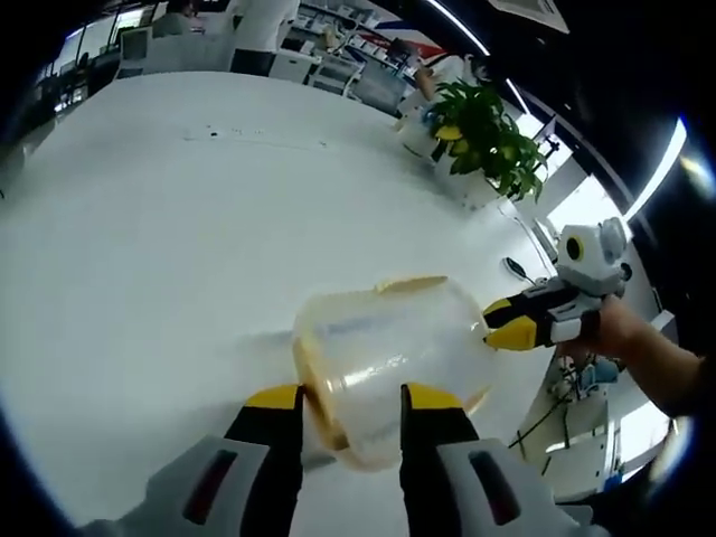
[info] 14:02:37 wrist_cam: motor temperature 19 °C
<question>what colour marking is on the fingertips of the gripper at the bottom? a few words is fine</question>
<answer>yellow tips on black fingers</answer>
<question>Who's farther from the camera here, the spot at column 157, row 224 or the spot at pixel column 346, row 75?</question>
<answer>the spot at pixel column 346, row 75</answer>
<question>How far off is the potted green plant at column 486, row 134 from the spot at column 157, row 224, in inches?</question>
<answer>roughly 25.1 inches</answer>
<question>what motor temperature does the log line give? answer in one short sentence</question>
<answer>the log gives a motor temperature of 19 °C.</answer>
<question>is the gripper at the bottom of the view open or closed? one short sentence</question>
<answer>the gripper is open, with a gap between its two fingers.</answer>
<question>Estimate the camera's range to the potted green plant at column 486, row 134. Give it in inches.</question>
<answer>roughly 16.7 inches</answer>
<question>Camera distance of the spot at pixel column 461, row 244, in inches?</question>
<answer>roughly 17.6 inches</answer>
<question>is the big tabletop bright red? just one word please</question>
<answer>no</answer>
